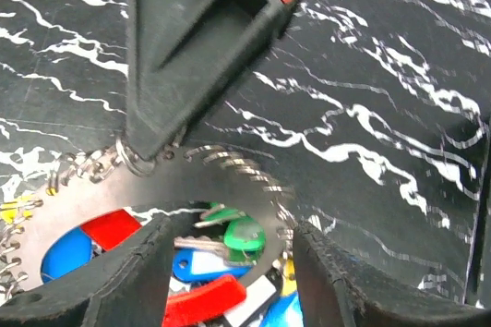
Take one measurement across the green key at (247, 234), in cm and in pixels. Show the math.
True size ≈ 2.2 cm
Edge pixels: (226, 231), (265, 237)
Apparent size = √((265 - 226)² + (237 - 231)²) = 39 px
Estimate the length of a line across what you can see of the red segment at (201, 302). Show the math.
True size ≈ 1.6 cm
Edge pixels: (196, 289), (208, 320)
Apparent size = √((208 - 196)² + (320 - 289)²) = 33 px
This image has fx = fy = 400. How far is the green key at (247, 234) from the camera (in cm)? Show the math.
Distance from the camera = focal length · true size / apparent size = 400 · 2.2 / 39 = 22.6 cm
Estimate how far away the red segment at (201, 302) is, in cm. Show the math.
Distance from the camera = focal length · true size / apparent size = 400 · 1.6 / 33 = 19.4 cm
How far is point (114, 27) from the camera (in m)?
0.313
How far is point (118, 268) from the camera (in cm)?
9.2
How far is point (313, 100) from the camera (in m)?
0.309
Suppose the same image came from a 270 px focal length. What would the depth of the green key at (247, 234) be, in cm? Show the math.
Distance from the camera = focal length · true size / apparent size = 270 · 2.2 / 39 = 15.2 cm
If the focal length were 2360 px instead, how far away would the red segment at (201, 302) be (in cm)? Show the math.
Distance from the camera = focal length · true size / apparent size = 2360 · 1.6 / 33 = 114.4 cm
